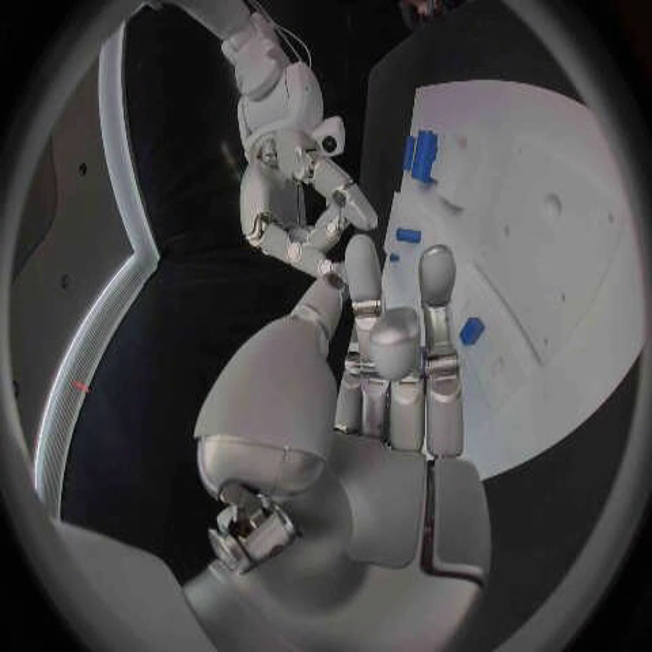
**Camera-to-pixel <470, 429> range?**
16.4 cm

**How far away from the viewer does pixel <387, 127> sit?**
33.4 cm

**Which of pixel <485, 395> and pixel <465, 269> is at the front, depth-wise?**
Pixel <485, 395>

